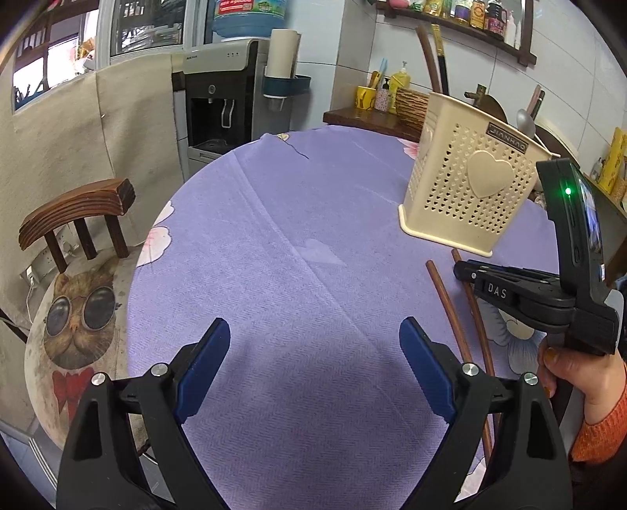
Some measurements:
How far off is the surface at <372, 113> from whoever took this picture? 84.4 centimetres
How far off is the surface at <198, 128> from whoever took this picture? 76.7 centimetres
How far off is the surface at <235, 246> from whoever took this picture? 21.2 centimetres
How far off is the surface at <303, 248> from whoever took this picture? 22.0 centimetres
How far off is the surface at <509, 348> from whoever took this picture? 15.4 centimetres
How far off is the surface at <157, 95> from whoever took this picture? 57.7 centimetres
